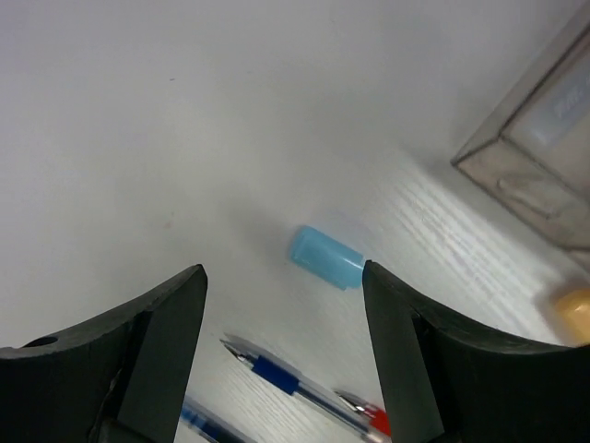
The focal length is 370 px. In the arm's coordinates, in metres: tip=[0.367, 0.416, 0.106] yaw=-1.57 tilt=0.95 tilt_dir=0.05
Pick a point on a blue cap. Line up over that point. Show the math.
Blue cap: pixel (328, 258)
Going straight down, the gripper lands at: (296, 265)
Error right in the image ≈ 0.019 m
Error up in the image ≈ 0.004 m
Image right, in the arm's axes = (cos(yaw), sin(yaw)) = (cos(-1.57), sin(-1.57)) = (0.001, -1.000)
Image up, in the arm's axes = (-sin(yaw), cos(yaw)) = (1.000, 0.001)
Move = error right * image right + error up * image up = 0.019 * (0.001, -1.000) + 0.004 * (1.000, 0.001) = (0.004, -0.019) m
New position = tip + move = (0.367, 0.416) + (0.004, -0.019) = (0.371, 0.397) m
Length of the move = sqrt(0.004^2 + (-0.019)^2) = 0.019 m
Lined up to begin with (within 0.02 m)? 0.019 < 0.02, so yes
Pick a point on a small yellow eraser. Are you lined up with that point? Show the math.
Small yellow eraser: pixel (572, 306)
Going straight down, the gripper lands at: (296, 265)
Error right in the image ≈ 0.150 m
Error up in the image ≈ -0.024 m
Image right, in the arm's axes = (cos(yaw), sin(yaw)) = (cos(-1.57), sin(-1.57)) = (0.001, -1.000)
Image up, in the arm's axes = (-sin(yaw), cos(yaw)) = (1.000, 0.001)
Move = error right * image right + error up * image up = 0.150 * (0.001, -1.000) + (-0.024) * (1.000, 0.001) = (-0.024, -0.150) m
New position = tip + move = (0.367, 0.416) + (-0.024, -0.150) = (0.343, 0.266) m
Length of the move = sqrt((-0.024)^2 + (-0.150)^2) = 0.152 m
Lined up (within 0.02 m)? 0.152 >= 0.02, so no
